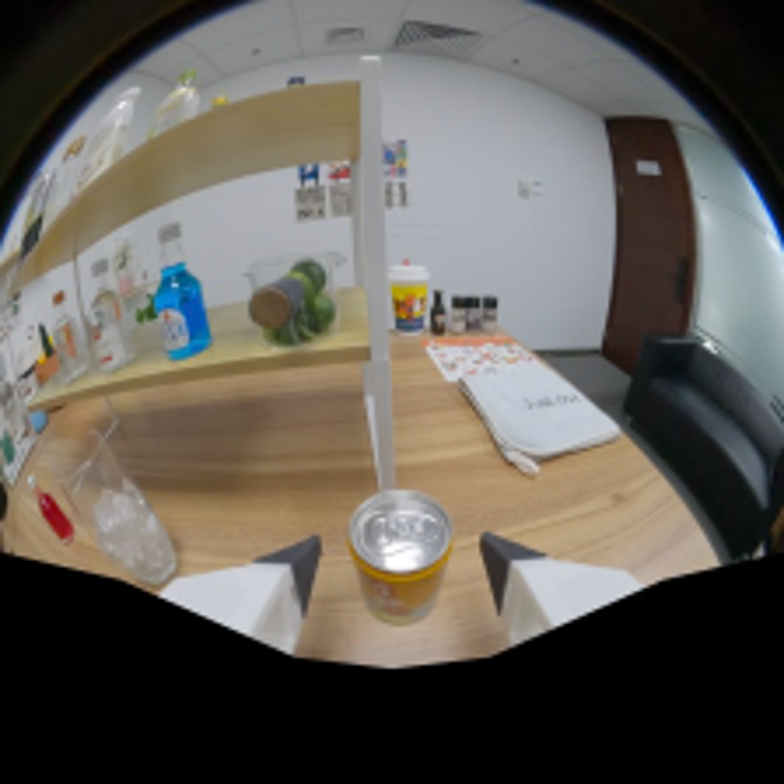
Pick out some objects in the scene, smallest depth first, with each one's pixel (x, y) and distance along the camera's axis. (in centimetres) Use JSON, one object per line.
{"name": "bowl of green limes", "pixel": [292, 306], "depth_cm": 12.6}
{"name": "yellow beverage can", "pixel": [400, 540], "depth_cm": 13.7}
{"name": "blue liquid bottle", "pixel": [180, 302], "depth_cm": 16.2}
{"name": "wooden shelf", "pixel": [239, 348], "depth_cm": 19.0}

